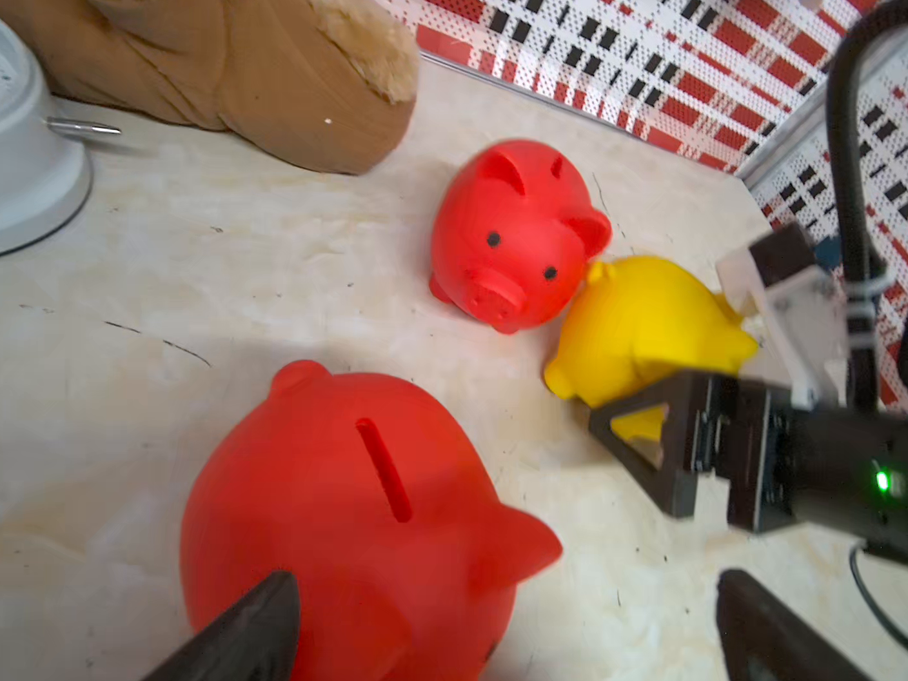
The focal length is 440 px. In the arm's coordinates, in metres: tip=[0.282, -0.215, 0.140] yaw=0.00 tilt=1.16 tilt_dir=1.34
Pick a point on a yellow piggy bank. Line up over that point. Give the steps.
Yellow piggy bank: at (643, 322)
Spot straight below the gripper: (363, 643)
Error right in the picture ≈ 0.119 m
Error up in the picture ≈ 0.153 m
Picture right, in the arm's axes = (cos(yaw), sin(yaw)) = (cos(0.00), sin(0.00)) = (1.000, 0.000)
Picture up, in the arm's axes = (-sin(yaw), cos(yaw)) = (0.000, 1.000)
Move = error right * picture right + error up * picture up = 0.119 * (1.000, 0.000) + 0.153 * (0.000, 1.000) = (0.119, 0.153) m
Target = tip + move = (0.282, -0.215) + (0.119, 0.153) = (0.401, -0.062) m
Distance to move = sqrt(0.119^2 + 0.153^2) = 0.194 m
Already lined up (within 0.02 m)? 0.194 >= 0.02, so no
